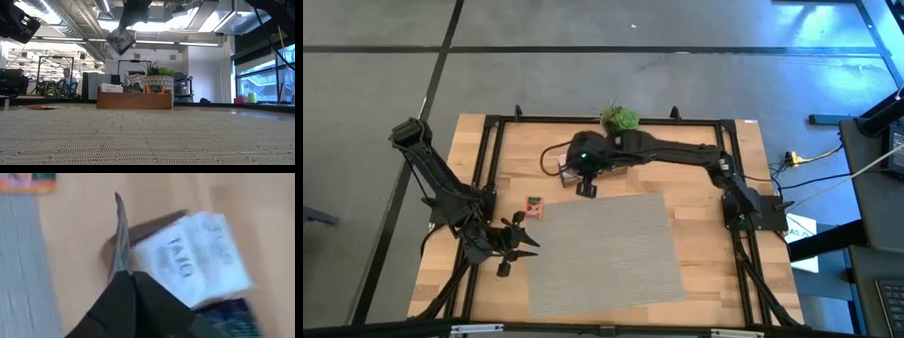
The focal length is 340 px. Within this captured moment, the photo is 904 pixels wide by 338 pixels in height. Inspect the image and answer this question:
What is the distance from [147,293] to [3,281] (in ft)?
0.83

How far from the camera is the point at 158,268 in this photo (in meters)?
0.28

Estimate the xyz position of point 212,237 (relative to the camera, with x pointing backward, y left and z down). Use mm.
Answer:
(-281, -51, -14)

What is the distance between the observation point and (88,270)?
0.33 meters

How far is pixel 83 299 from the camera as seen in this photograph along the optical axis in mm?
320

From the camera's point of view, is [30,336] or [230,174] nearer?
[30,336]

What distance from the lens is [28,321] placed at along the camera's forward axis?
0.30 m

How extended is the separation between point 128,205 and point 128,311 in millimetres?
281

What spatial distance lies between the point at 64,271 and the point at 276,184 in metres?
0.26

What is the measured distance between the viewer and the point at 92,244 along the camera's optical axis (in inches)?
13.12

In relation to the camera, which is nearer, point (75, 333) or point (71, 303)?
point (75, 333)

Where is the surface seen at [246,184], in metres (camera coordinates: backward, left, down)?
(-0.391, -0.109, -0.079)

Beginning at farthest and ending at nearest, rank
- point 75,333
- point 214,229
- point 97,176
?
1. point 97,176
2. point 214,229
3. point 75,333

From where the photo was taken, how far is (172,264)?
281 mm

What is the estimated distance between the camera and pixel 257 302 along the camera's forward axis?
1.192 feet

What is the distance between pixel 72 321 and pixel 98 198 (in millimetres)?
128

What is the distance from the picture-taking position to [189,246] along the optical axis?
280 millimetres

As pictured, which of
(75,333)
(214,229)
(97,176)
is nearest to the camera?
(75,333)

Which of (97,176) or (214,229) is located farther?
(97,176)

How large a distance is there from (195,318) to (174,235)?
0.21 meters

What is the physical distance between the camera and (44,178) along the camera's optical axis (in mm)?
334

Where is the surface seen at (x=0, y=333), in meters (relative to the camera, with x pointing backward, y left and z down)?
(-0.294, 0.134, 0.071)

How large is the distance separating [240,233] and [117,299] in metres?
0.31
